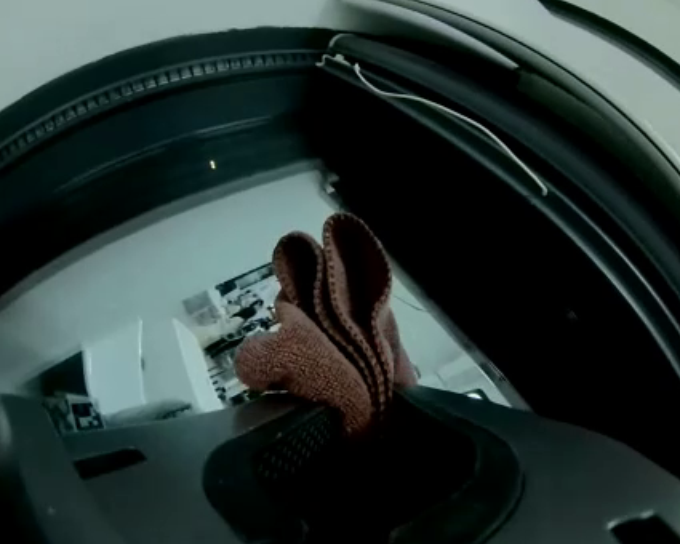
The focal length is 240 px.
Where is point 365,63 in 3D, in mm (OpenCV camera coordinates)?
(24, -261, 243)

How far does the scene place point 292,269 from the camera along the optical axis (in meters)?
0.104

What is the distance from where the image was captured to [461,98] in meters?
0.168

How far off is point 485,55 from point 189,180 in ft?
1.321

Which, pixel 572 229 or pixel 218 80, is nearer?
pixel 572 229

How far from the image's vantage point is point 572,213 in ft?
0.370

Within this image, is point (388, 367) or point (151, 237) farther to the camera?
point (151, 237)

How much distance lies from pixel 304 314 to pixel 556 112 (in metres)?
0.235

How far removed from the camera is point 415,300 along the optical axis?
0.357m

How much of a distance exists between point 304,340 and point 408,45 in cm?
34.7

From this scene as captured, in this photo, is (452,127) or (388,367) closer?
(388,367)

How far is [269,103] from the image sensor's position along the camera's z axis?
0.986ft

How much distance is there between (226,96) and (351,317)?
0.338 m

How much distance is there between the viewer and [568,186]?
11.7cm

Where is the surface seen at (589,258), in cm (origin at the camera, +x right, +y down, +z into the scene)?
(15.5, -0.8, 10.4)

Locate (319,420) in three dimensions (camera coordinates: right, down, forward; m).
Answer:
(-0.008, 0.050, 0.075)

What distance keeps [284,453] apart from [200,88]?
1.210ft

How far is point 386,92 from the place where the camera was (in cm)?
20.5

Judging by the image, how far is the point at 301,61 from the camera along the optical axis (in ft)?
0.893

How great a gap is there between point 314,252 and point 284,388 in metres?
0.055

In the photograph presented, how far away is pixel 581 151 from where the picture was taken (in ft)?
0.375

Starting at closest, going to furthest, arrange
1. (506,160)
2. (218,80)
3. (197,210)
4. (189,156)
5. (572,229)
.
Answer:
1. (572,229)
2. (506,160)
3. (218,80)
4. (189,156)
5. (197,210)

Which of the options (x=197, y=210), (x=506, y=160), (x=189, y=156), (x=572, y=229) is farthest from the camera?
(x=197, y=210)
